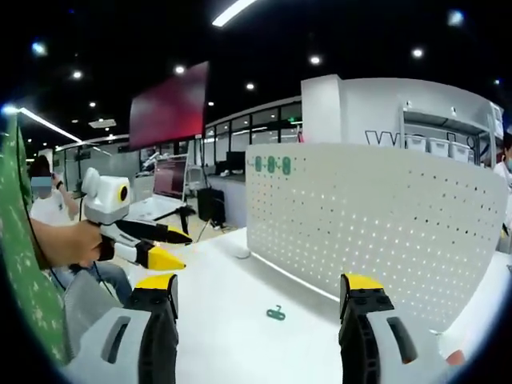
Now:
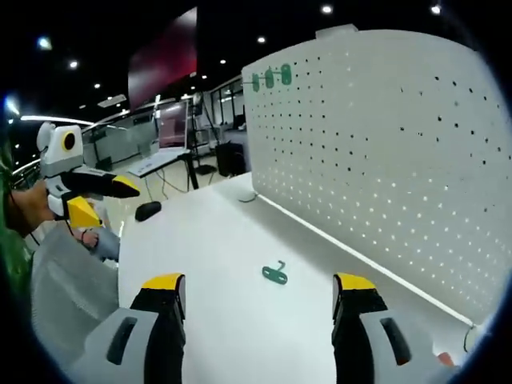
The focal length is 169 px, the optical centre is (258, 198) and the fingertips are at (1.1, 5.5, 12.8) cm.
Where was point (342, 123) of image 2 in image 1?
[330, 205]
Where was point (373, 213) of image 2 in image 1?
[354, 265]
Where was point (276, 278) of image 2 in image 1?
[276, 316]
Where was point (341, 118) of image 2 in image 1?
[330, 201]
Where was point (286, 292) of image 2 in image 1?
[283, 326]
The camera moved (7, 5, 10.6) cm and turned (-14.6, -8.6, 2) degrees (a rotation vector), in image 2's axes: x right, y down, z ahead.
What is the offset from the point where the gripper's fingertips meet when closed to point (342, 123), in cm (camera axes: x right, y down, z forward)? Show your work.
In image 1: (330, 205)
Lens distortion: too large to triangulate
Depth by eye ≈ 21.0 cm
Right of the camera ≈ 12.2 cm
Down from the camera ≈ -11.0 cm
Offset = (right, down, depth) − fingertips = (12.2, -11.0, 21.0) − (1.1, 5.5, 12.8) = (11.1, -16.5, 8.2) cm
Between the fingers? no
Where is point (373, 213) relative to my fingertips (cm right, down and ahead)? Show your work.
In image 1: (354, 265)
Lens distortion: too large to triangulate
Depth by eye ≈ 21.4 cm
Right of the camera ≈ 17.4 cm
Down from the camera ≈ 2.3 cm
Offset = (right, down, depth) − fingertips = (17.4, 2.3, 21.4) − (1.1, 5.5, 12.8) = (16.3, -3.2, 8.6) cm
Between the fingers? no
